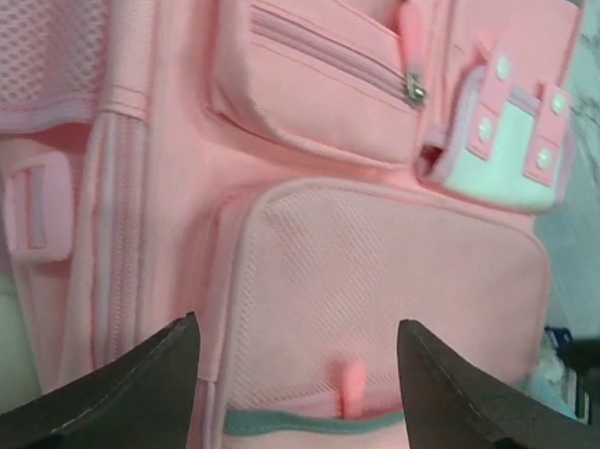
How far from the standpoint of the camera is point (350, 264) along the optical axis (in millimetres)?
222

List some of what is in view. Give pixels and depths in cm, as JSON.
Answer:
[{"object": "bag", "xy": [332, 89], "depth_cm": 20.4}]

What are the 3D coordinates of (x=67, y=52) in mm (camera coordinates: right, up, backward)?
(-71, 52, -172)

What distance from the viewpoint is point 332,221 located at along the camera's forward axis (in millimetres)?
209

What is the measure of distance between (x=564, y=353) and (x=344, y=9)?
235 mm

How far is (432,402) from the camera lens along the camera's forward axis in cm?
10.2

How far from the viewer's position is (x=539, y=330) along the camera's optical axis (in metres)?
0.323

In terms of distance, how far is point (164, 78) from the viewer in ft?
0.565

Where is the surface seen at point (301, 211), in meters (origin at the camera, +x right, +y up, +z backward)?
(0.001, 0.004, -0.199)

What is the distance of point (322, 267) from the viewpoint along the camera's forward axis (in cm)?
21.2

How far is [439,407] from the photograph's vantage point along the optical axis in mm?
95

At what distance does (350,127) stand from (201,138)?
2.33 inches

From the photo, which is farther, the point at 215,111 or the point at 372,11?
the point at 372,11

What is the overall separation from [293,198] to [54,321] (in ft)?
0.309

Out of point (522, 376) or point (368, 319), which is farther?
point (522, 376)

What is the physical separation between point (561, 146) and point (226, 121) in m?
0.225

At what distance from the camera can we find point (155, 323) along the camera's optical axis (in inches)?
7.00

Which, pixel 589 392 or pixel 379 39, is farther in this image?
pixel 589 392
